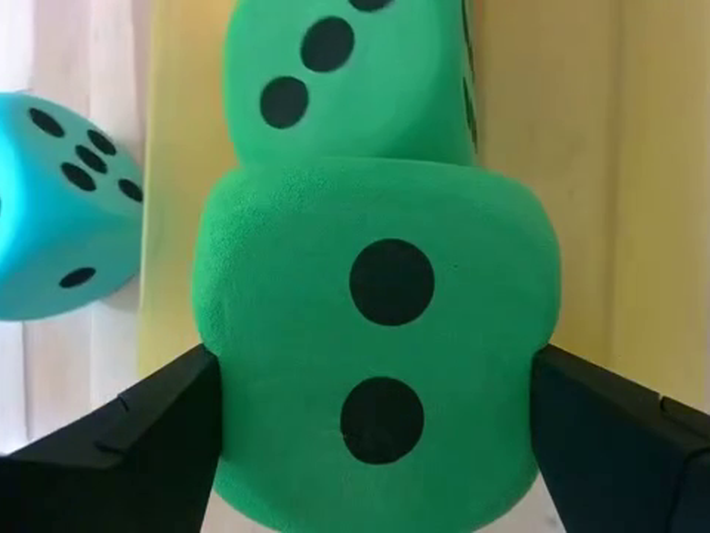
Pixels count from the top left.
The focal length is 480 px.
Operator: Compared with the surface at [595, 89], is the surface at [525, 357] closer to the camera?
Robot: Yes
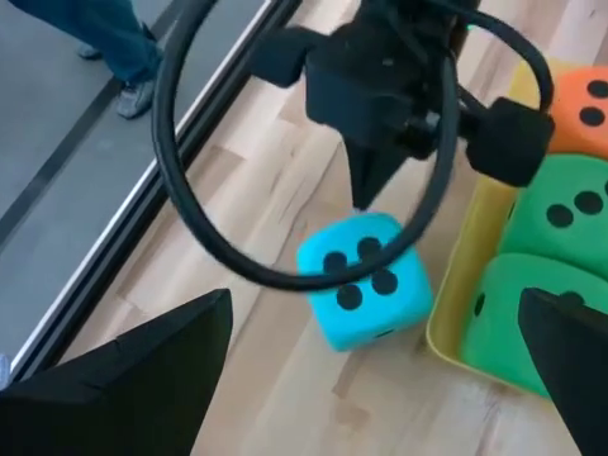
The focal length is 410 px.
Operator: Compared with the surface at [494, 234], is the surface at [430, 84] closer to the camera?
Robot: Yes
